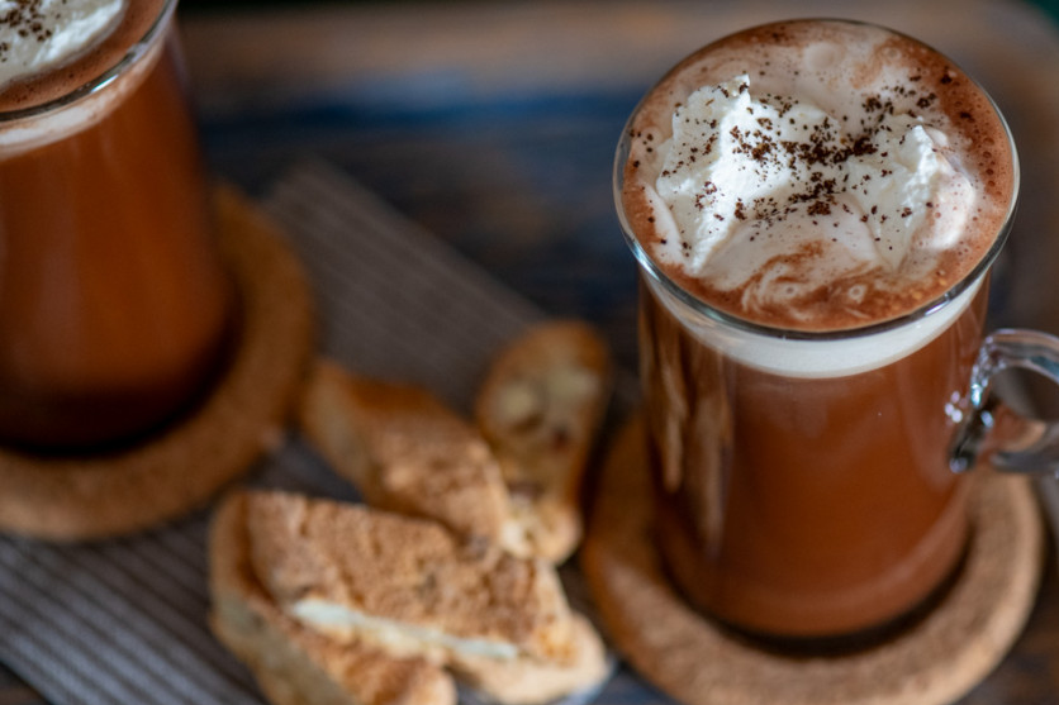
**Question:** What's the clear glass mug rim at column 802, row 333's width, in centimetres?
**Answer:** 7.6

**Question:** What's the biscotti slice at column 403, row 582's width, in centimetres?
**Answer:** 3.1

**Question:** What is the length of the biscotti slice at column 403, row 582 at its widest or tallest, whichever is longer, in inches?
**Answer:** 3.1

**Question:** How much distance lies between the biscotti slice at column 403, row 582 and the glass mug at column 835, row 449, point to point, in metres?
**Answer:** 0.112

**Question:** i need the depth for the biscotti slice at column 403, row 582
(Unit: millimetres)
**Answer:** 509

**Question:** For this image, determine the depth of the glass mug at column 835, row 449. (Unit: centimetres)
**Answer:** 46.6

